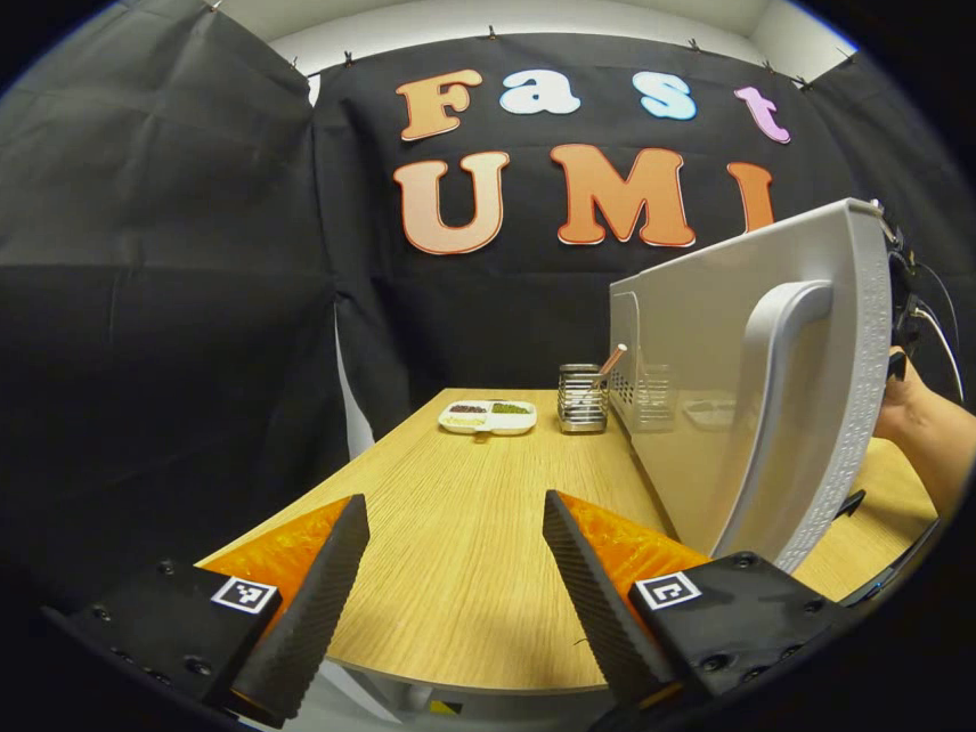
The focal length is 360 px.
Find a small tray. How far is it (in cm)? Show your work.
Location: (465, 423)
Edges: (439, 417), (536, 417)
Apparent size = 536 - 439 = 97 px
Physical size ≈ 16.7 cm
Distance from the camera = focal length * physical size / apparent size = 360 * 16.7 / 97 = 62.0 cm
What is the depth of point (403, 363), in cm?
109.7
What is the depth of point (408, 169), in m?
0.920
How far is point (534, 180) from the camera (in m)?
0.838
